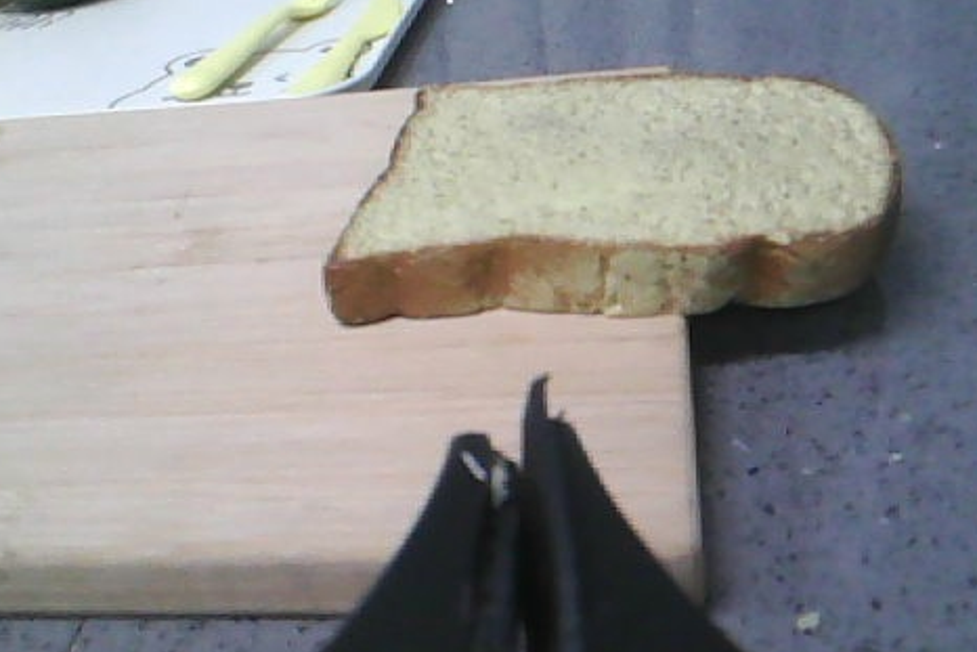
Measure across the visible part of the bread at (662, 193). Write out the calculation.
True span ≈ 14.0 cm
Edges: (359, 203), (898, 187)
Span in pixels = √((898 − 359)² + (203 − 187)²) = 539 px
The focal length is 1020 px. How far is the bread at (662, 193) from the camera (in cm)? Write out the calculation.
Distance from the camera = focal length × true span ÷ span in pixels = 1020 × 14.0 ÷ 539 = 26.5 cm
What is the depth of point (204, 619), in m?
0.20
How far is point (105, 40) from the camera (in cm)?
56.7
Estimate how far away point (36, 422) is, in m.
0.24
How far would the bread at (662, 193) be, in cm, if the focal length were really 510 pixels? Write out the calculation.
Distance from the camera = focal length × true span ÷ span in pixels = 510 × 14.0 ÷ 539 = 13.2 cm
